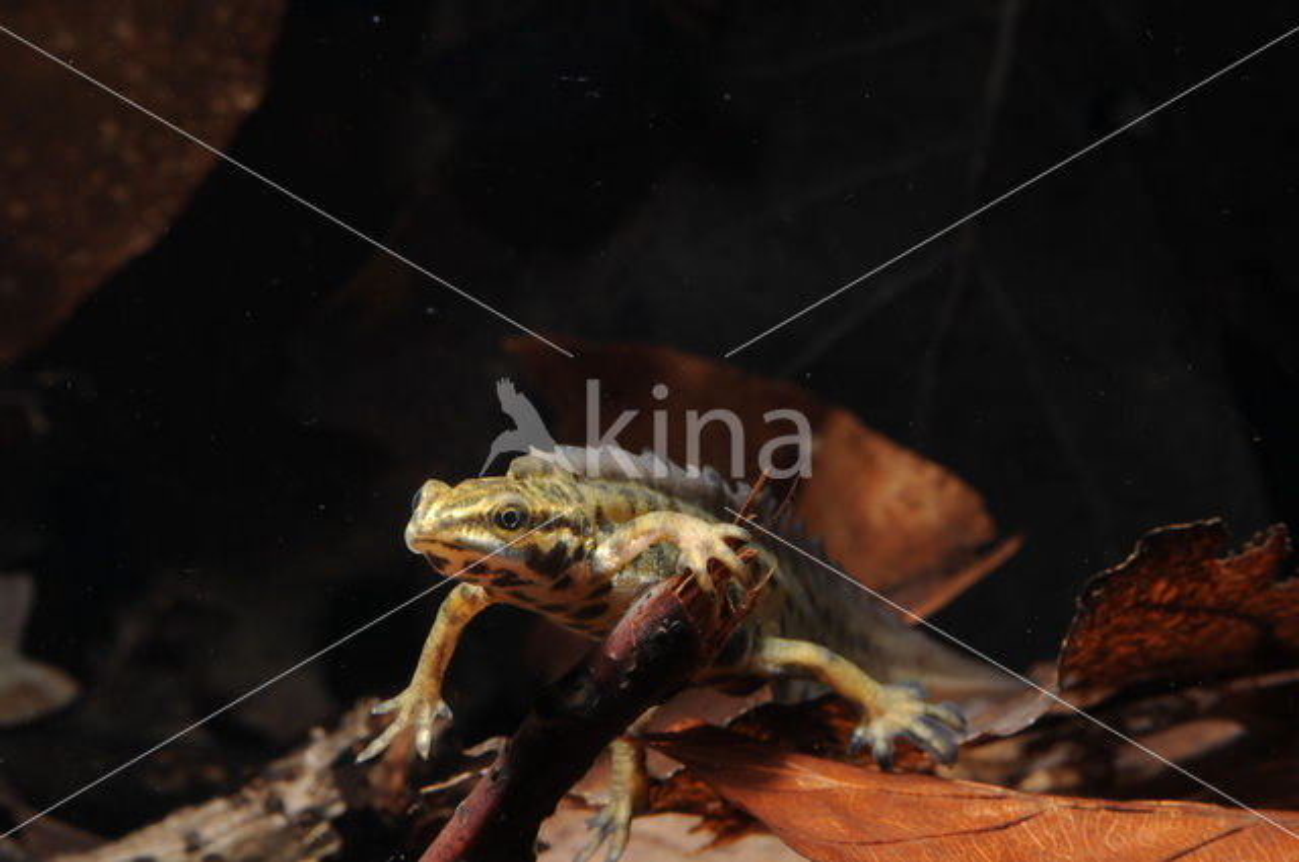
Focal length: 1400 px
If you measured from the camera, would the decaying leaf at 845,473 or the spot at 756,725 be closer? The spot at 756,725, it seems.
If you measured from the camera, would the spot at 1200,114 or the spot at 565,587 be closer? The spot at 565,587, it seems.
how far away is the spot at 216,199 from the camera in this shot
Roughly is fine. About 4 inches.
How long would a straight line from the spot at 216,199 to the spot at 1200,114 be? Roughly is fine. Close to 3 inches.
